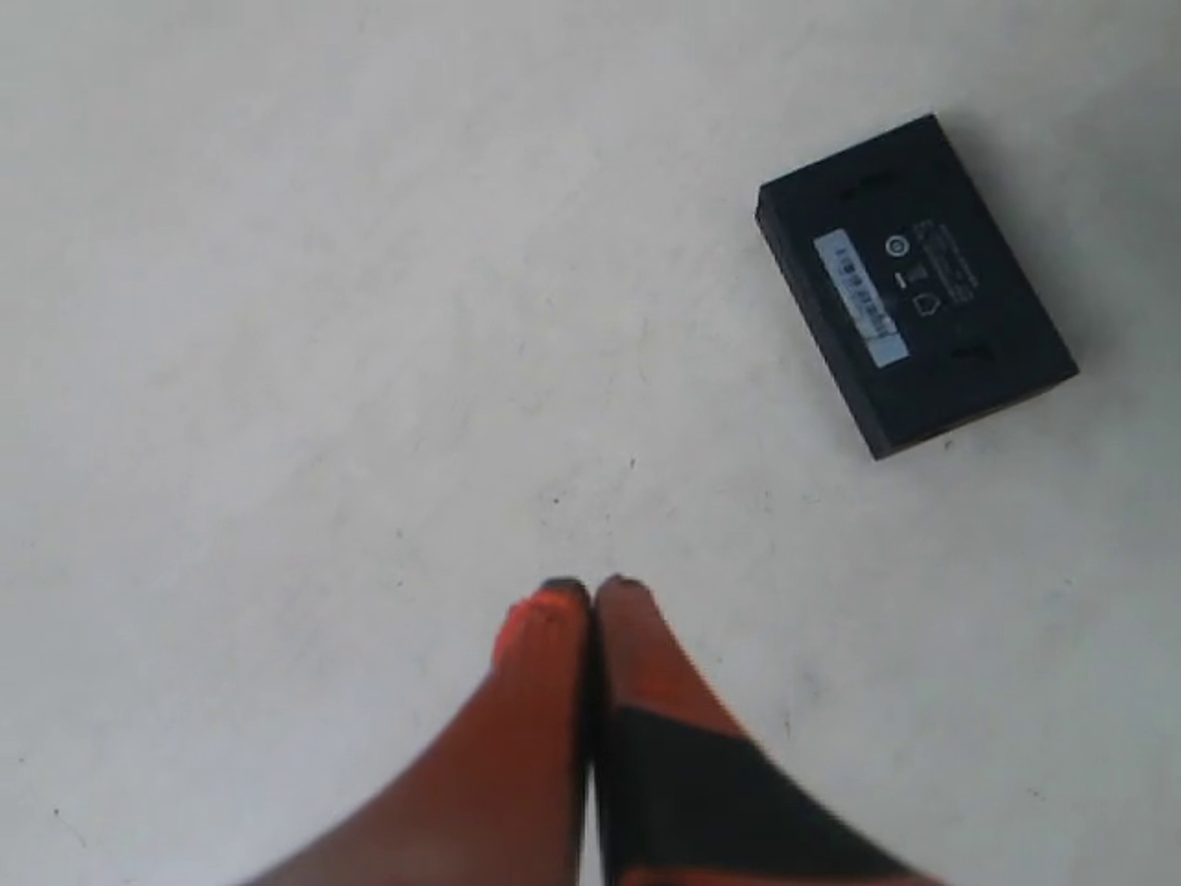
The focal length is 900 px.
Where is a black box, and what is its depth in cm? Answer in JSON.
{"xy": [925, 314], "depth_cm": 23.8}
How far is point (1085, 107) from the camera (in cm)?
27.0
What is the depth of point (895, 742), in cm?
23.8
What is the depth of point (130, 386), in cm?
28.4
